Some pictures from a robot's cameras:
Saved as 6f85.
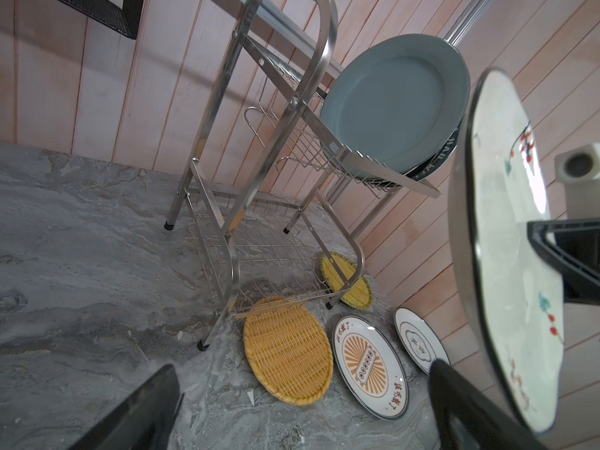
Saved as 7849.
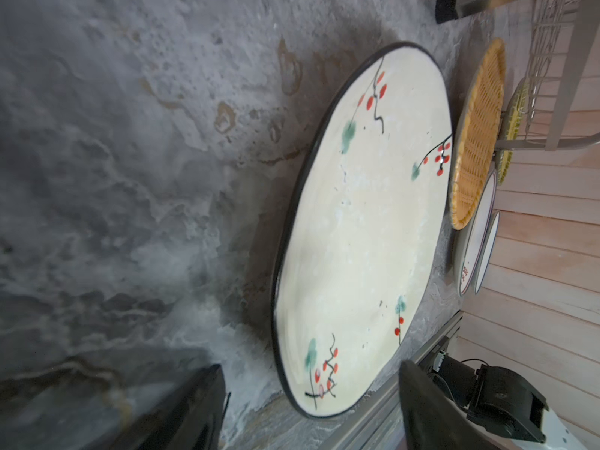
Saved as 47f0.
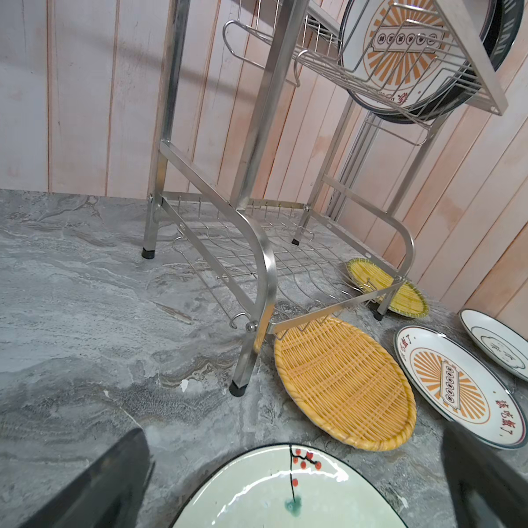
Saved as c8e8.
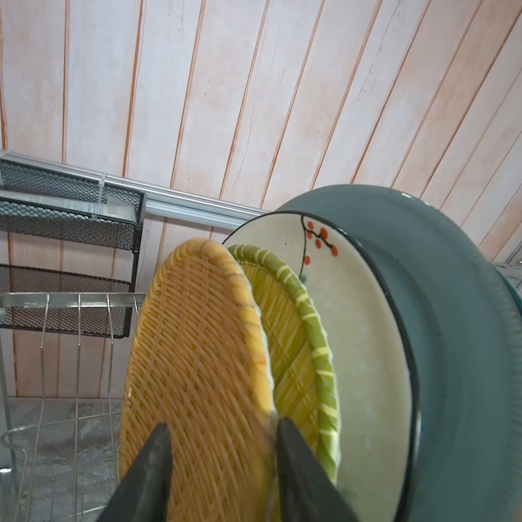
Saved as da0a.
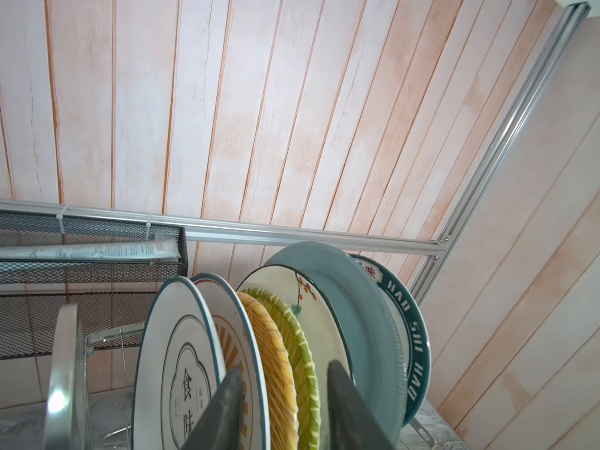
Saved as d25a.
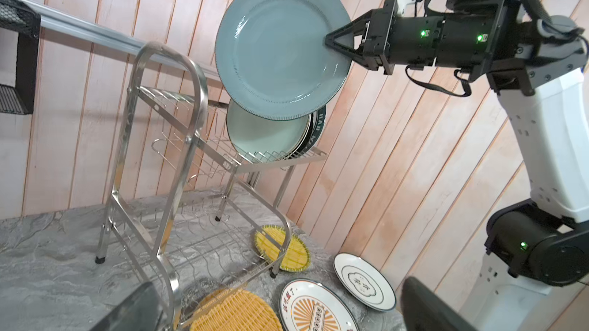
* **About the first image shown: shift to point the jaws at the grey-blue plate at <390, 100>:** 0.151 meters right, 0.083 meters up
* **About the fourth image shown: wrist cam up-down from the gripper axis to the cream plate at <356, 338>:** 0.002 meters up
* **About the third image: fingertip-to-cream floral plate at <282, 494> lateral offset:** 0.007 meters left
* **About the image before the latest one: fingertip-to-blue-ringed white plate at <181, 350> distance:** 0.137 meters
